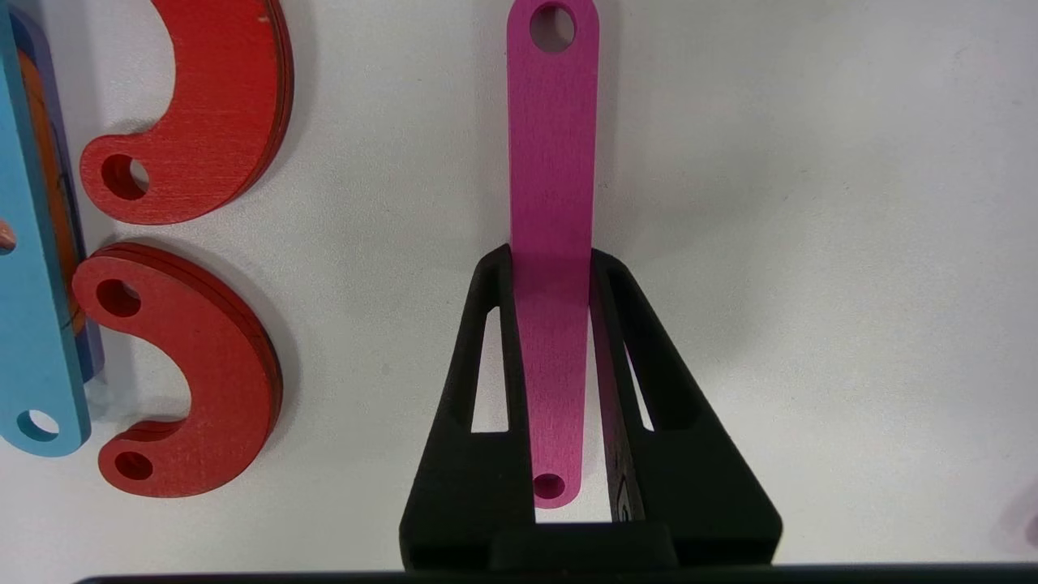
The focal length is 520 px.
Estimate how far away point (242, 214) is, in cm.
12.0
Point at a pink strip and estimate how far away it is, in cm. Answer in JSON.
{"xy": [553, 78], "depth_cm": 9.7}
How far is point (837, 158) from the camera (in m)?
0.12
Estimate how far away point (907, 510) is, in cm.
15.5
